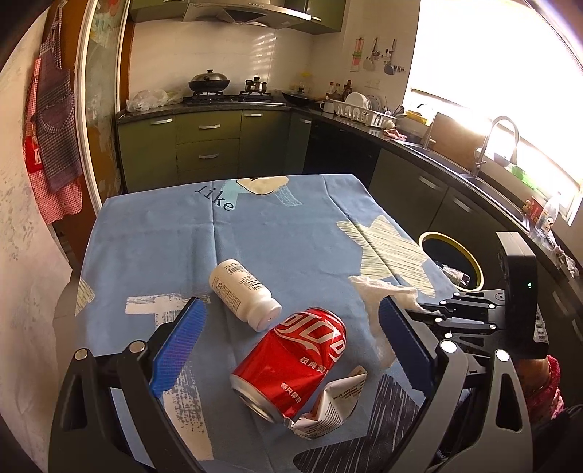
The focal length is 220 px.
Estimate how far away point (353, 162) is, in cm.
116.9
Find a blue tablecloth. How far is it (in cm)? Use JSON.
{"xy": [292, 226], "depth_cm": 40.4}
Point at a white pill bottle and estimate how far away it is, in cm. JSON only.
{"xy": [244, 291], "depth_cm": 22.5}
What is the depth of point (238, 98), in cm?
147.3
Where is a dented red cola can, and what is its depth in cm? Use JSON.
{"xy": [292, 364], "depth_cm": 15.8}
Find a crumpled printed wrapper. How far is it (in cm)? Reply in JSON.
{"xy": [332, 404], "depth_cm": 14.5}
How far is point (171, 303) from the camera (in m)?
0.243
